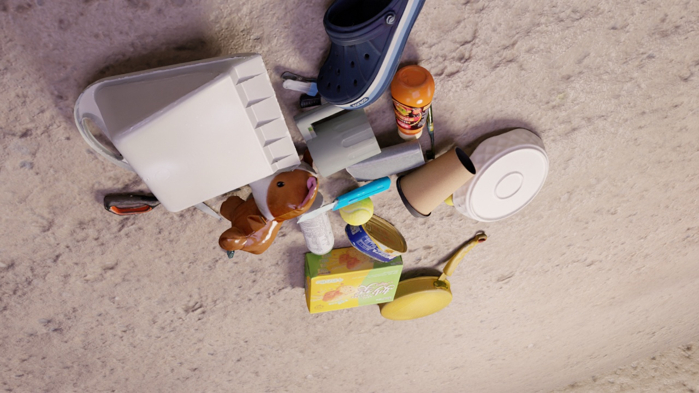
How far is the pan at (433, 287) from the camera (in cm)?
125.7
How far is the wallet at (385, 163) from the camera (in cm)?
87.6
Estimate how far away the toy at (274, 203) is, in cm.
83.2
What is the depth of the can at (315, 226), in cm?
96.8
